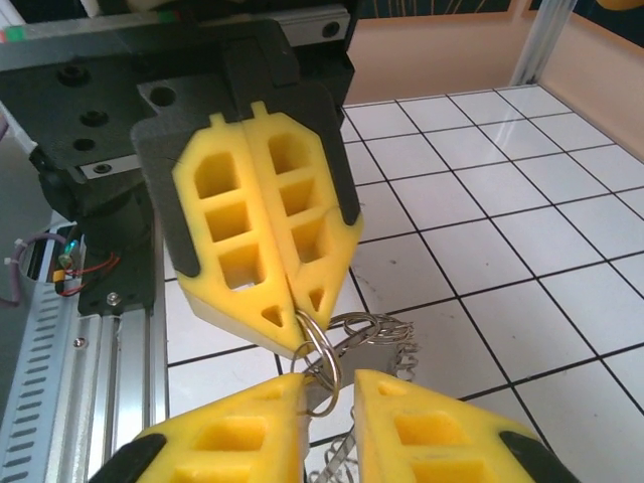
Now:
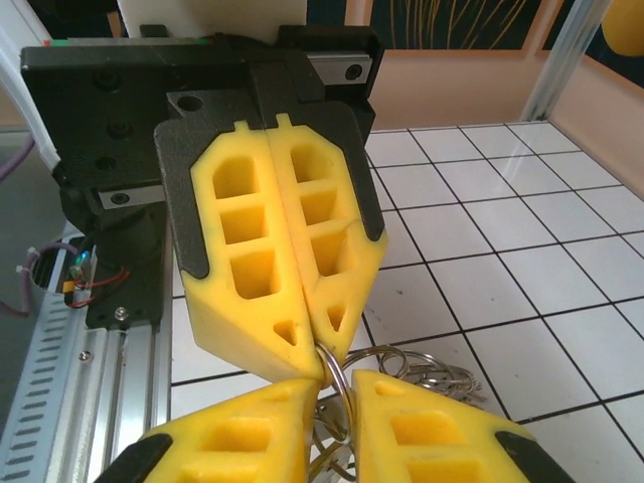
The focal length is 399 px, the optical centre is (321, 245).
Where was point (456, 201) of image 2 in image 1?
[447, 169]
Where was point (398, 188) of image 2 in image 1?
[388, 160]
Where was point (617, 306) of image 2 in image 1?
[612, 263]
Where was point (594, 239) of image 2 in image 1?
[588, 199]
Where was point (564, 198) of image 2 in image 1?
[556, 160]
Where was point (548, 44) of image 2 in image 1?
[535, 4]
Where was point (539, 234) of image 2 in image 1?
[533, 197]
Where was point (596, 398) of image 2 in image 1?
[593, 354]
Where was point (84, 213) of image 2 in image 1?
[66, 199]
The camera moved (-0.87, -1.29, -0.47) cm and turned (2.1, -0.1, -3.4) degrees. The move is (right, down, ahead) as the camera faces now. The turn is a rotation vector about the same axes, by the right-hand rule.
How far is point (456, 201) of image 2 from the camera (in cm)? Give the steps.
Match in image 1: (447, 169)
Lens distortion: small
Without the rotation = (447, 169) rotated by (-2.1, 0.1, 3.4) degrees = (451, 192)
Disparity in y = 192 - 201 = -9 px, too small to triangulate
Estimated depth: about 57.9 cm
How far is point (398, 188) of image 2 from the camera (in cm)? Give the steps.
Match in image 1: (388, 160)
Lens distortion: small
Without the rotation = (388, 160) rotated by (-2.1, 0.1, 3.4) degrees = (393, 179)
Disparity in y = 179 - 188 = -9 px, too small to triangulate
Estimated depth: about 59.1 cm
